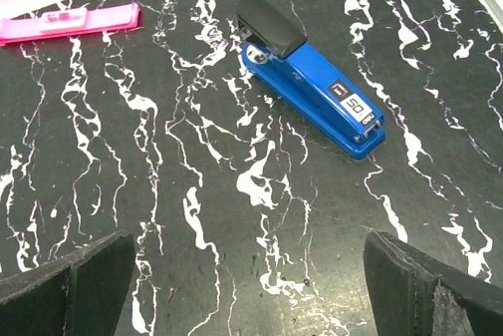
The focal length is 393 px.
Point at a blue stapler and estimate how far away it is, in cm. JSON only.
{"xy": [312, 76], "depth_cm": 28.5}
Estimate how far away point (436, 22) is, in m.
0.340
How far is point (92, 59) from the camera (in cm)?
38.9
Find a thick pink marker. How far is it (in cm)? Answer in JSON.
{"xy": [65, 23], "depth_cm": 39.8}
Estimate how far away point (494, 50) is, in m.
0.321
